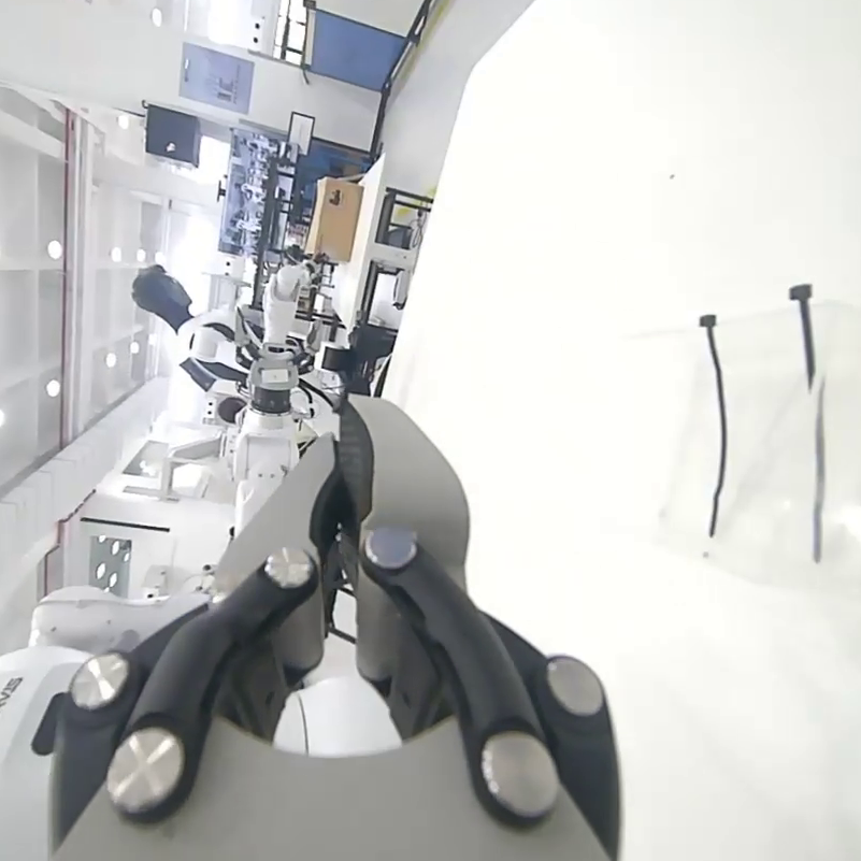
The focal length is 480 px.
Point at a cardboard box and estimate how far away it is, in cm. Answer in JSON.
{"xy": [339, 199], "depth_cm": 191.0}
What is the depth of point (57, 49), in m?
3.217
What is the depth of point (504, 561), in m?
0.393
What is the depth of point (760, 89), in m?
0.220
